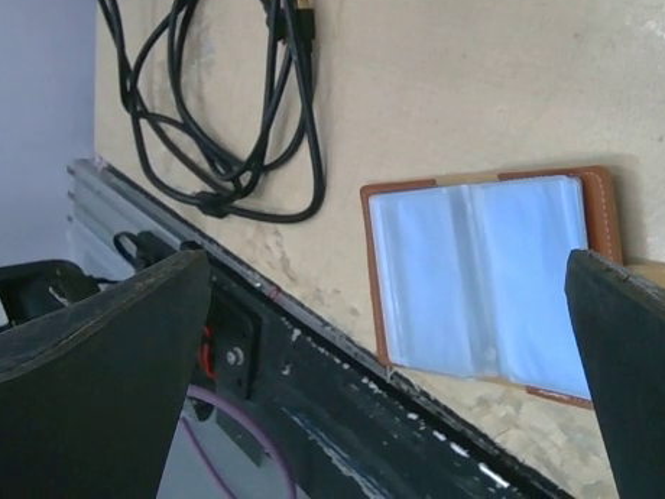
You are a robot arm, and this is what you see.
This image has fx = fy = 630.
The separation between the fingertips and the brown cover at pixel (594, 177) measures 5.4in.
